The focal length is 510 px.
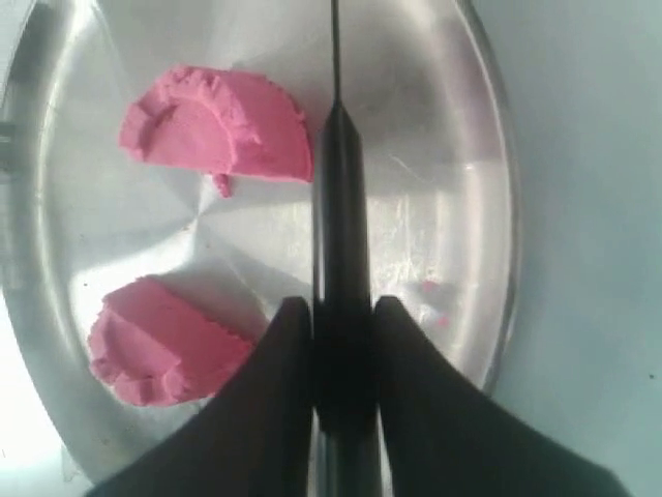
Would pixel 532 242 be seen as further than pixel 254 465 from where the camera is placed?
Yes

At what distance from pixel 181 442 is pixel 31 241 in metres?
0.255

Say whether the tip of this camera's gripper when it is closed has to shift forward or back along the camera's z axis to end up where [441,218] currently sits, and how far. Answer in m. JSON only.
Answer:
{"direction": "forward", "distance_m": 0.047}

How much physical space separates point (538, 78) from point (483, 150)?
26 mm

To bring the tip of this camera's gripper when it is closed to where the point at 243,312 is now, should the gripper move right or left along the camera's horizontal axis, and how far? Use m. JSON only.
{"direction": "left", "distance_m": 0.035}

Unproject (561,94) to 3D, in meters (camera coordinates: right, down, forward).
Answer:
(0.068, -0.038, 0.151)

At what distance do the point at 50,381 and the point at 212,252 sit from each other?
0.121 m

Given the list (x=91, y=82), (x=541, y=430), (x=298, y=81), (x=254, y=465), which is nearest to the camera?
(x=254, y=465)

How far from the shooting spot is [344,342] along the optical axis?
0.349 feet

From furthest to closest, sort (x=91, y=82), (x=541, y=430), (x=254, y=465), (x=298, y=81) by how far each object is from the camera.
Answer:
(x=91, y=82) > (x=298, y=81) > (x=541, y=430) > (x=254, y=465)

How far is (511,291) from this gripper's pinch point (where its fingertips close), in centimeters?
6.8

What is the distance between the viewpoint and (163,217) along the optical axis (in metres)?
0.234

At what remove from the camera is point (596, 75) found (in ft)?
0.482

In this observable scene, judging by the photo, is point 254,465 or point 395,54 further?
point 395,54

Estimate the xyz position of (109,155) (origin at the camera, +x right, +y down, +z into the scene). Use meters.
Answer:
(-0.109, -0.034, 0.254)

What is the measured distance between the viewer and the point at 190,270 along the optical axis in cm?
22.7

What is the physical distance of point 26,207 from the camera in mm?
278

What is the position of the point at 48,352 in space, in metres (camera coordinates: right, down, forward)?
(-0.145, 0.066, 0.266)

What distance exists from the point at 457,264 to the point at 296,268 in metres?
0.064

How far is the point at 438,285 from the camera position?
0.550 feet

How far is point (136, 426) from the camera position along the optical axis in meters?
0.242

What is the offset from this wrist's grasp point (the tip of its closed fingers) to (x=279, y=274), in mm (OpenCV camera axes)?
(-19, -12, 82)

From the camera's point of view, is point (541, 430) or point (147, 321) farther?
point (147, 321)

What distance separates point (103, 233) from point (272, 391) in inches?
8.08

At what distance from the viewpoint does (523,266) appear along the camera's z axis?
15.6cm

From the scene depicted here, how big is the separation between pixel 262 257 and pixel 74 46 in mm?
159

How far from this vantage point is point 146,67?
241 millimetres
